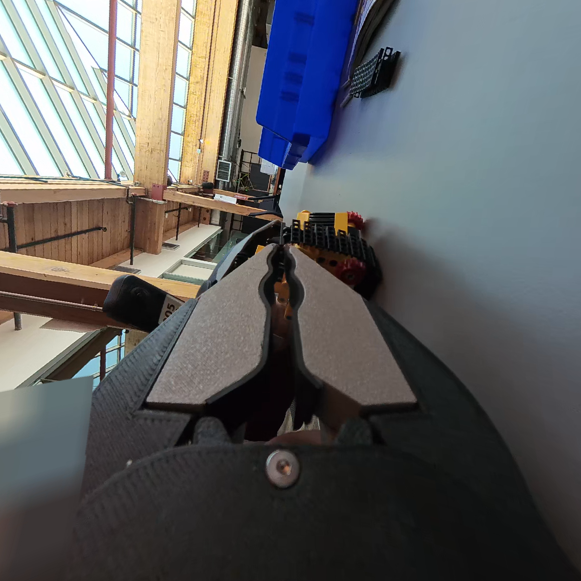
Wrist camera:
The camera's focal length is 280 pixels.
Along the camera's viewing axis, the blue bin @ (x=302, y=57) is 13.9 inches out.
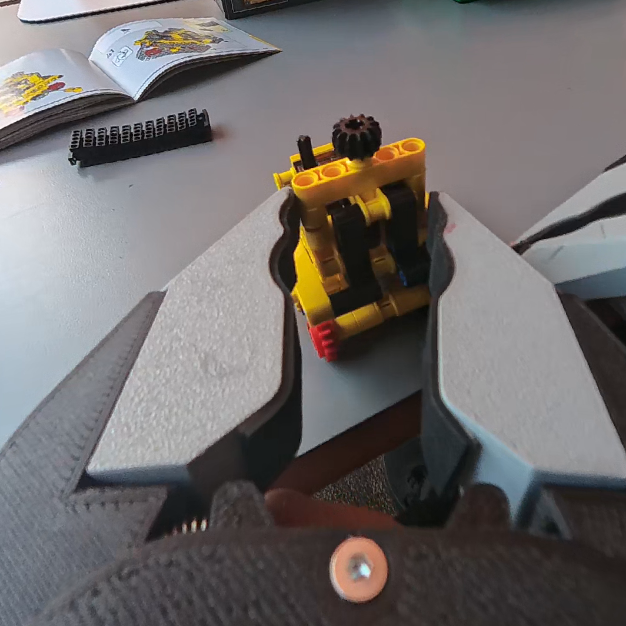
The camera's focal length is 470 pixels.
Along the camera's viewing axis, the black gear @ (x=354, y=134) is 4.5 inches out.
